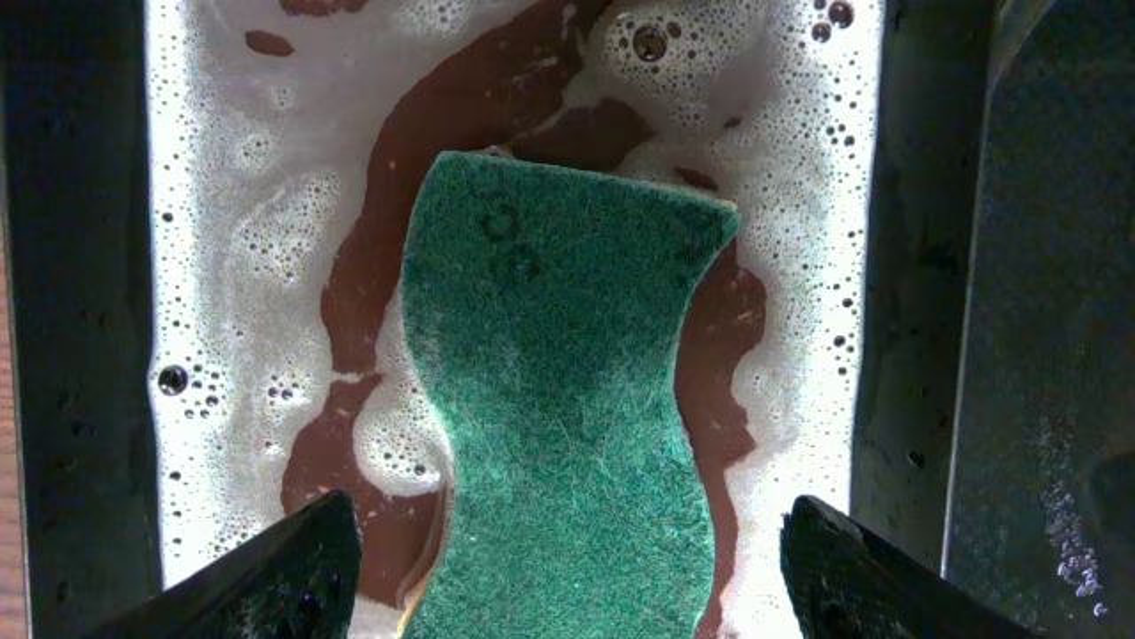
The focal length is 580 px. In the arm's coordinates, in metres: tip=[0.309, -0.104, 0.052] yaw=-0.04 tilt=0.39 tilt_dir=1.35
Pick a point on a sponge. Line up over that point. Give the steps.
Sponge: pixel (568, 391)
Going straight down, the gripper lands at: (559, 465)
Error right in the picture ≈ 0.002 m
Error up in the picture ≈ 0.017 m
Picture right, in the arm's axes = (cos(yaw), sin(yaw)) = (cos(-0.04), sin(-0.04)) = (0.999, -0.040)
Picture up, in the arm's axes = (-sin(yaw), cos(yaw)) = (0.040, 0.999)
Move = error right * picture right + error up * picture up = 0.002 * (0.999, -0.040) + 0.017 * (0.040, 0.999) = (0.003, 0.017) m
Goal = tip + move = (0.309, -0.104) + (0.003, 0.017) = (0.312, -0.087) m
Distance to move = sqrt(0.003^2 + 0.017^2) = 0.017 m
Lined up before the move (within 0.02 m)? 0.017 < 0.02, so yes
